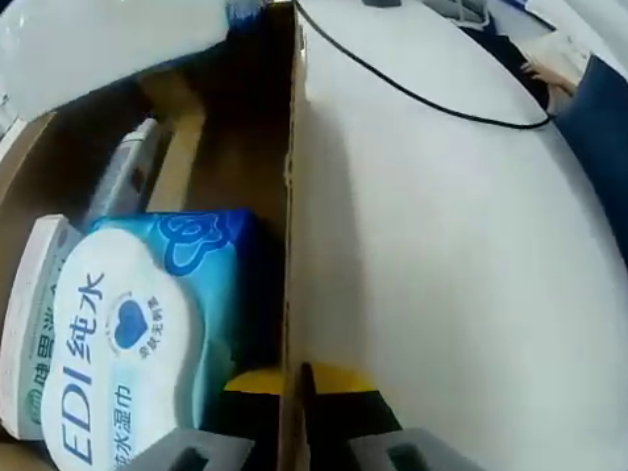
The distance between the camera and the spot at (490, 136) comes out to 197 millimetres.
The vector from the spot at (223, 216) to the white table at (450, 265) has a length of 123 millimetres.
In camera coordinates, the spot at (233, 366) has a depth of 86 millimetres.
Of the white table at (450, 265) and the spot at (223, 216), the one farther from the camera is the white table at (450, 265).
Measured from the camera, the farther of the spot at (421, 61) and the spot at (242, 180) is the spot at (421, 61).
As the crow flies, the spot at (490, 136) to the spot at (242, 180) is 209 millimetres.
